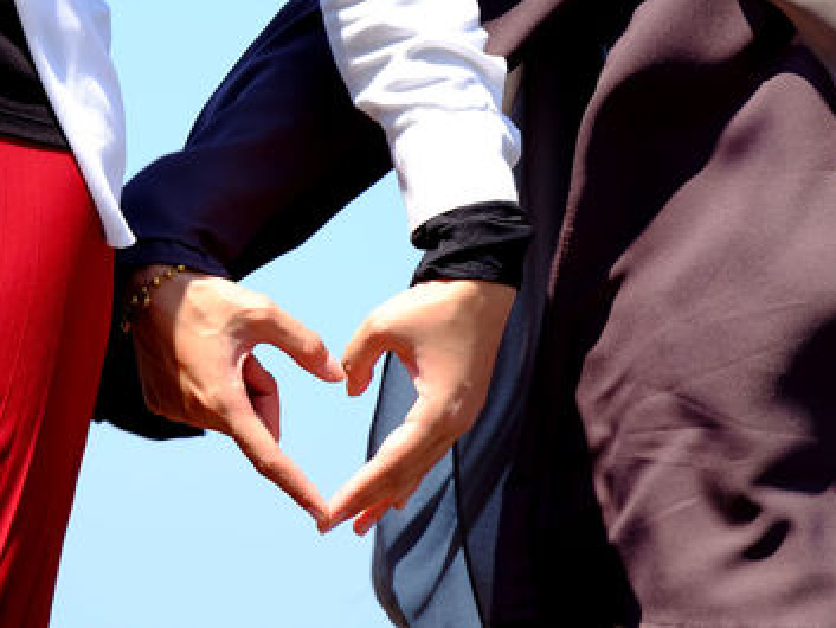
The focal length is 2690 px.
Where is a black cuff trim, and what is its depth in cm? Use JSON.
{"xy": [474, 245], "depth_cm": 168.3}
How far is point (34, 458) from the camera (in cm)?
150.9
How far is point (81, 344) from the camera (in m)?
1.547
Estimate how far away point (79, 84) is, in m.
1.542
